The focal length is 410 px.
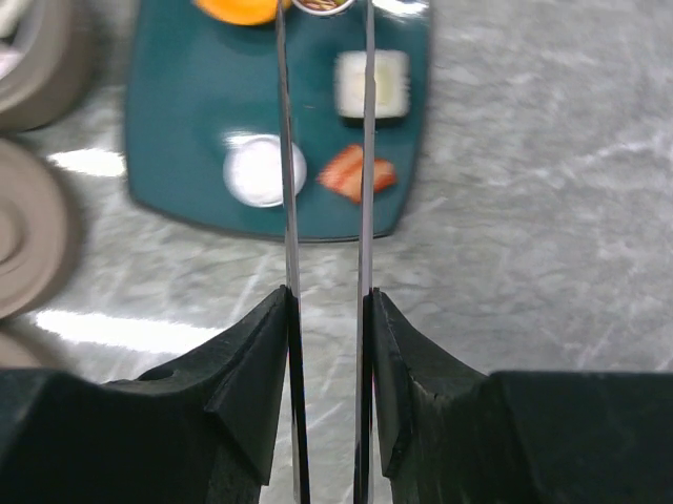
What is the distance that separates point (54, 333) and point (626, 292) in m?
0.39

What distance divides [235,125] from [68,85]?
10.0 cm

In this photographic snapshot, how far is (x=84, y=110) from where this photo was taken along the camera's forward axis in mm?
266

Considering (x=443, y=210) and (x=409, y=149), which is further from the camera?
(x=443, y=210)

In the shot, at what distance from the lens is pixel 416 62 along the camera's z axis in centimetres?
26.0

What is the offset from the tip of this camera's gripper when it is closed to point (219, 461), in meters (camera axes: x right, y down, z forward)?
(-0.016, 0.018, -0.078)

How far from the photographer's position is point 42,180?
24.9 centimetres

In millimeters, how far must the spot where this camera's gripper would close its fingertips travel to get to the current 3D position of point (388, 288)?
136

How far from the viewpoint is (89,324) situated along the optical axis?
0.882ft

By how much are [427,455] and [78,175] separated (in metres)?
0.29

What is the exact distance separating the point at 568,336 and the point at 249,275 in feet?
0.74

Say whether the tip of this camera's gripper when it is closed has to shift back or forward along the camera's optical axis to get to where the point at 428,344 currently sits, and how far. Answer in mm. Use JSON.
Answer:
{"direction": "back", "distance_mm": 54}

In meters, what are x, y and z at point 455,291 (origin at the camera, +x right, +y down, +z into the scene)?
(0.076, 0.029, 0.283)

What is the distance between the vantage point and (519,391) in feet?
0.11

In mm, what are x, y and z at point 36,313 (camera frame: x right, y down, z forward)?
(-201, 42, 267)

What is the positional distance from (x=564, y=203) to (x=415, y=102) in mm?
127

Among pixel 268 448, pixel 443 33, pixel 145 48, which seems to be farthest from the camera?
pixel 443 33

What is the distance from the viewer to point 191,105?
0.836 feet

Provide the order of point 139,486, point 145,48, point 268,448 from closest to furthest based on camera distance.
point 139,486, point 268,448, point 145,48

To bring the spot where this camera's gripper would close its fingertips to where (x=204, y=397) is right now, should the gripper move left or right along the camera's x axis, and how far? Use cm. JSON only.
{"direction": "left", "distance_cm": 1.6}

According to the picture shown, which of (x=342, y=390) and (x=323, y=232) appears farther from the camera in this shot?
(x=342, y=390)

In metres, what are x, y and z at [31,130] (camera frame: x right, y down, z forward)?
(-0.203, -0.077, 0.264)

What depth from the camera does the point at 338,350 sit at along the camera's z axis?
0.28m

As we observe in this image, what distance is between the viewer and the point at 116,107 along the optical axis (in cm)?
26.8

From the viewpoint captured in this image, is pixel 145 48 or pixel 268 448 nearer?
pixel 268 448

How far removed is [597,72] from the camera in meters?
0.29

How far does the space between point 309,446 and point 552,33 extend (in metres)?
0.33
